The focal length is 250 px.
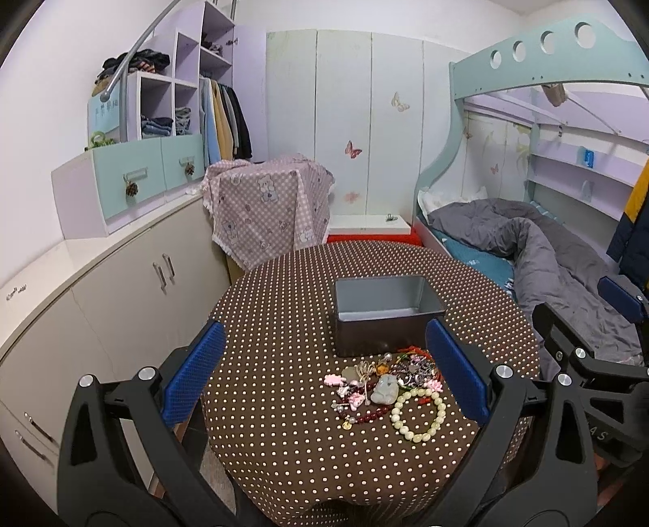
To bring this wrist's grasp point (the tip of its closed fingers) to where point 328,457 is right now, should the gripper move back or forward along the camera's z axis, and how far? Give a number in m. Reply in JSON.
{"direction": "forward", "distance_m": 0.052}

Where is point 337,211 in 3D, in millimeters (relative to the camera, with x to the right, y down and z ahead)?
(88, -295, 1877)

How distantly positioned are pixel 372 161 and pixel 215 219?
3.811 feet

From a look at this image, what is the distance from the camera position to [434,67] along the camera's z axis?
1.350 metres

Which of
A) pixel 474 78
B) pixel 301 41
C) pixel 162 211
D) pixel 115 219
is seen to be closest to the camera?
pixel 115 219

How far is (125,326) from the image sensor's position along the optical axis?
54.2 centimetres

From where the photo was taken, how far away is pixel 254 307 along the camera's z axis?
0.407m

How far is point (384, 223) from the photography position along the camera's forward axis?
1.686m

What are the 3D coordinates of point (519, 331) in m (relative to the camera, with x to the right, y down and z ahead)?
(0.325, 0.136, 0.311)

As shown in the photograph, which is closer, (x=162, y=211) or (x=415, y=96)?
(x=162, y=211)

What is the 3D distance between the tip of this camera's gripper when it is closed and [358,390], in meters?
0.181

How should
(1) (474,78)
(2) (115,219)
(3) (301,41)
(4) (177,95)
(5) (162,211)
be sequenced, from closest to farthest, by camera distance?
(2) (115,219), (5) (162,211), (4) (177,95), (1) (474,78), (3) (301,41)

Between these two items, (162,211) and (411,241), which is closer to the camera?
(162,211)

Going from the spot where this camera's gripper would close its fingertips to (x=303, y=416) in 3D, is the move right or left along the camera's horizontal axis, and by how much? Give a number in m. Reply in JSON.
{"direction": "left", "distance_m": 0.024}

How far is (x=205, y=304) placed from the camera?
1057 mm

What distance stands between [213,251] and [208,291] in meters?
0.201

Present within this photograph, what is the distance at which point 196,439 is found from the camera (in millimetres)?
692

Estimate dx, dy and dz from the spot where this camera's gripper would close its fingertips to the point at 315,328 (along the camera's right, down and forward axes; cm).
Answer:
(-1.4, 8.1, 23.2)

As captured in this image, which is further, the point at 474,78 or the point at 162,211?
the point at 474,78

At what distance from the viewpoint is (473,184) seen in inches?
67.01

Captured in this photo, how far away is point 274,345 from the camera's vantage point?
12.90 inches

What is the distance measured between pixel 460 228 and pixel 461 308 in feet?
3.660

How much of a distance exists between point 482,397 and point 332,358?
274 mm

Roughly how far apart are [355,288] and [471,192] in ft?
6.037

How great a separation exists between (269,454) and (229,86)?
6.271 feet

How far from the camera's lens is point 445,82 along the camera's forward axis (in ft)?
4.564

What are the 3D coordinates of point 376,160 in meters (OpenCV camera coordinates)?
(0.367, -0.653, 1.703)
